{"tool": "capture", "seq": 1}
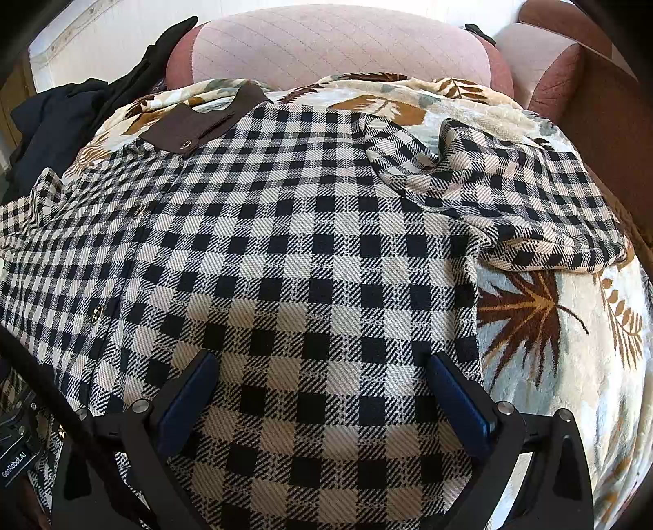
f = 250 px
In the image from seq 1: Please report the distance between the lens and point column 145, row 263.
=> around 0.141 metres
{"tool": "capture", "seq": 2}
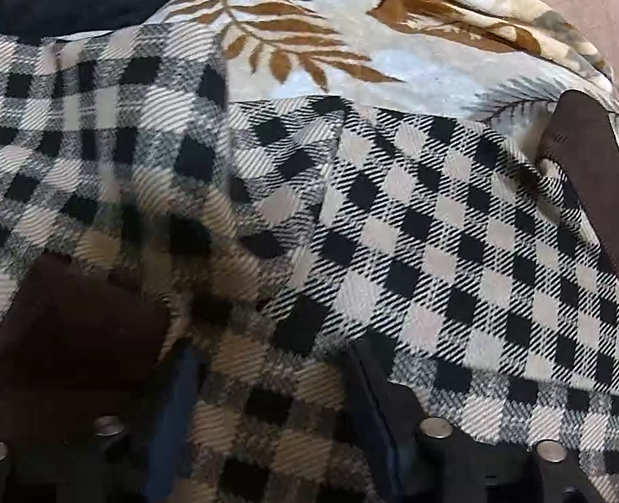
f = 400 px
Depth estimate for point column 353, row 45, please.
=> around 0.216 metres
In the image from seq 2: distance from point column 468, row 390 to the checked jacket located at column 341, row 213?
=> around 0.079 metres
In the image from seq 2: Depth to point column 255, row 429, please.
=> around 0.107 metres
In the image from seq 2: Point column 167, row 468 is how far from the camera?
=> around 0.073 metres
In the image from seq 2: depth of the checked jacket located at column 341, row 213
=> around 0.149 metres
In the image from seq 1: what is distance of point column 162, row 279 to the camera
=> around 0.135 metres
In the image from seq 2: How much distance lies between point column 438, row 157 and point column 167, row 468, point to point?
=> around 0.162 metres
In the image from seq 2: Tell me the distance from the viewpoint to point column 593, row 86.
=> around 0.281 metres
